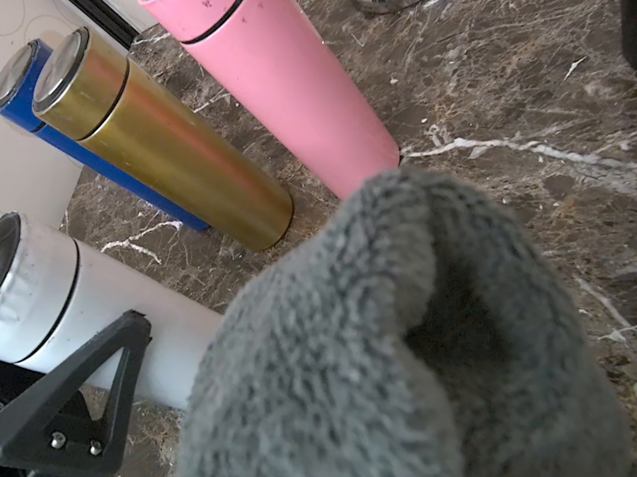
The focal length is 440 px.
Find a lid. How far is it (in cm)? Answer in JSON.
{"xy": [83, 76], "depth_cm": 25.5}
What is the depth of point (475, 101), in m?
0.334
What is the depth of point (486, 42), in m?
0.348
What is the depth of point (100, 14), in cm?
81.1
